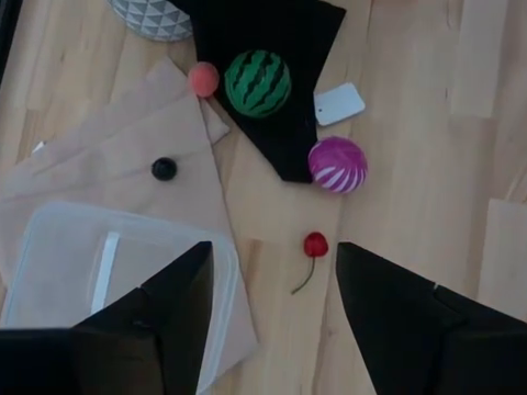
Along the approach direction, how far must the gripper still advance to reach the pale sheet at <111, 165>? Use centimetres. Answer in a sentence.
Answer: It's 26.1 cm.
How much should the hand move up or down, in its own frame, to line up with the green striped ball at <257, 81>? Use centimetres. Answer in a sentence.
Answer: The TCP, moving up or down in the gripper's own frame to center on the green striped ball at <257, 81>, needs to go 4.7 cm up.
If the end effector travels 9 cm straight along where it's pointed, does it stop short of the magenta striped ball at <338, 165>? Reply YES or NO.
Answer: YES
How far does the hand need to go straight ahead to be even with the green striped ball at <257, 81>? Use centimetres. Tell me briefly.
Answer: Still 23.4 cm.
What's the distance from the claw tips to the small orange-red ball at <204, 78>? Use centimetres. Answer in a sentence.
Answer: The fingertips are 27.8 cm from the small orange-red ball at <204, 78>.
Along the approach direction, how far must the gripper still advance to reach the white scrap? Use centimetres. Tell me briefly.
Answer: 27.5 cm.
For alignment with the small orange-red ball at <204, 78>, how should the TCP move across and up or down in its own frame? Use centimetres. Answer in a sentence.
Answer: To line the gripper up with the small orange-red ball at <204, 78> in its own frame, it should move 5.1 cm to the left and 5.0 cm up.
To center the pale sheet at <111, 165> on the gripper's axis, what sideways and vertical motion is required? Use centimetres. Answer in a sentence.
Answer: The alignment correction needed for the pale sheet at <111, 165> in gripper coordinates is 15.0 cm to the left and 3.5 cm down.
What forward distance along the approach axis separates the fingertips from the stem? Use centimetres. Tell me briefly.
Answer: 20.5 cm from the fingertips.
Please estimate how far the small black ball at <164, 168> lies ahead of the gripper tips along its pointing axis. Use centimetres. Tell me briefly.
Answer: 24.1 cm ahead.
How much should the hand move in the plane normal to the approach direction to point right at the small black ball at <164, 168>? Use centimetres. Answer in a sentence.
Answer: To center the small black ball at <164, 168> on the tool axis, the gripper moves 9.0 cm to the left and 3.3 cm down.
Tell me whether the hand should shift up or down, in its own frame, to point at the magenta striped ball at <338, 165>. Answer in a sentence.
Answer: To aim directly at the magenta striped ball at <338, 165>, the end effector must shift, in its own frame, down.
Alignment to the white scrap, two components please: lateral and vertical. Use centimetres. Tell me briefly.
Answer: 8.6 cm to the right and 2.4 cm up, roughly.
